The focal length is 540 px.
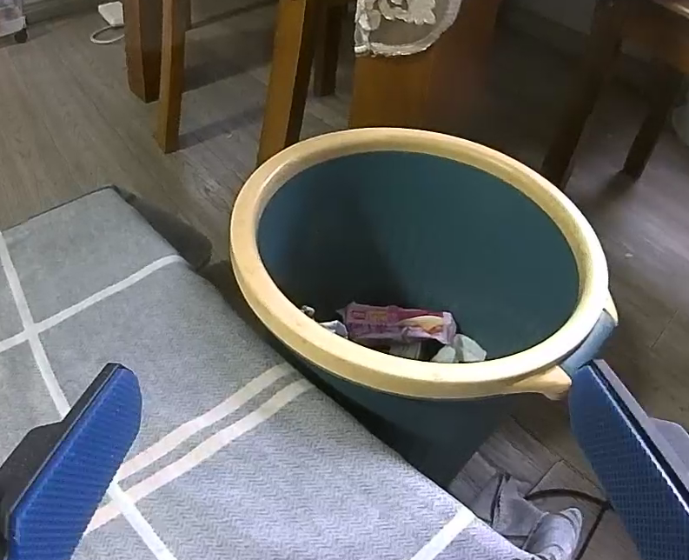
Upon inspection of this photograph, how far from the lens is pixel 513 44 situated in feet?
4.770

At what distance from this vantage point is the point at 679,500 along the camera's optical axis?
0.066 meters

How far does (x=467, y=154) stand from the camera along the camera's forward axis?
438 millimetres

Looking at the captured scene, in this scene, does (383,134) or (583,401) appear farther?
(383,134)

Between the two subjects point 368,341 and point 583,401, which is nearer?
point 583,401

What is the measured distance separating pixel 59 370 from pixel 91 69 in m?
1.084

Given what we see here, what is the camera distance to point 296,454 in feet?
0.865

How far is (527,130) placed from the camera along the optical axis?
1.060 m

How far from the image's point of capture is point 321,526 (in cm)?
23.7

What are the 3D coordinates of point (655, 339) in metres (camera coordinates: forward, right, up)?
(0.657, 0.433, -0.093)

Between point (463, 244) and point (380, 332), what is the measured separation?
117 millimetres

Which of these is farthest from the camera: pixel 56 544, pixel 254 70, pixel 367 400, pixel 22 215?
pixel 254 70

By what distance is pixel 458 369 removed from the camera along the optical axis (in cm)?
27.2

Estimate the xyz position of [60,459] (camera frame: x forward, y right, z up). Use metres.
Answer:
(0.076, -0.047, -0.031)

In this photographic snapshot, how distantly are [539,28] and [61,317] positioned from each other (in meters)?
1.655

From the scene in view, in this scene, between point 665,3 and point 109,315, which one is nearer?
point 109,315

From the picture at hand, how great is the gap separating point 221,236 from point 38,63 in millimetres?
855

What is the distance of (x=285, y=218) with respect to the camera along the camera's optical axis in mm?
412

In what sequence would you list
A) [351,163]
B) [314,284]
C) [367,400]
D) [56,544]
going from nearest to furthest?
[56,544] → [367,400] → [351,163] → [314,284]

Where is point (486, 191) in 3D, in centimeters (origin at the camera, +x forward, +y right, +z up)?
(44.4, 12.1, 7.4)

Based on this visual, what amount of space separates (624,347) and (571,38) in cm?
120.7

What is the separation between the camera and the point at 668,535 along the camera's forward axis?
0.066 metres
